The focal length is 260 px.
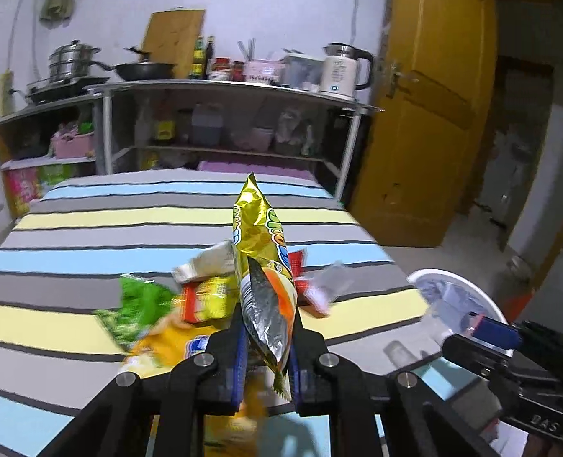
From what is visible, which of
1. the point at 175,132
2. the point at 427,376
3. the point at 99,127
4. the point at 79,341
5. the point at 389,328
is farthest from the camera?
the point at 175,132

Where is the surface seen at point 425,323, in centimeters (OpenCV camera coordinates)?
(16.5, 10.5, 24.6)

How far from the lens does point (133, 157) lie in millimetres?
1136

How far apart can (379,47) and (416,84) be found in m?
0.426

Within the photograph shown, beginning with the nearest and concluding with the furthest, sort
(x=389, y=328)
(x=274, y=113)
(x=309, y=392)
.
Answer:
(x=309, y=392)
(x=389, y=328)
(x=274, y=113)

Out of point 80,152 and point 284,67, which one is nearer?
point 80,152

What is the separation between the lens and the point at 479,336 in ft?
0.476

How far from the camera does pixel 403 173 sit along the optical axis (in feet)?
3.915

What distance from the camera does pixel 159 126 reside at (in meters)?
1.071

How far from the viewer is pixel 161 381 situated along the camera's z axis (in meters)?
0.065

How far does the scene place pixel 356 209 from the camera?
1.245 m

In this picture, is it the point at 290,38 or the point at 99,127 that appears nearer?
the point at 99,127

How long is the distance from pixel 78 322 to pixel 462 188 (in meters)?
1.822

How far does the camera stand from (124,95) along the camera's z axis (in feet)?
2.987

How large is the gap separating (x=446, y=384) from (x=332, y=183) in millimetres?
1097

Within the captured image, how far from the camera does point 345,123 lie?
129.6 centimetres

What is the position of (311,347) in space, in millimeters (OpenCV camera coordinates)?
(11, 41, 82)

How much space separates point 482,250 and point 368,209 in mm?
1417

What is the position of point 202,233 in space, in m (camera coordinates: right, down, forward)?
(-0.102, 0.006, 0.323)

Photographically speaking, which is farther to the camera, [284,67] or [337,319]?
[284,67]

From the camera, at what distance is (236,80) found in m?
1.031

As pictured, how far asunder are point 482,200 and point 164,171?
340.6 cm

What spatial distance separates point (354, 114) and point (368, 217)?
0.550m
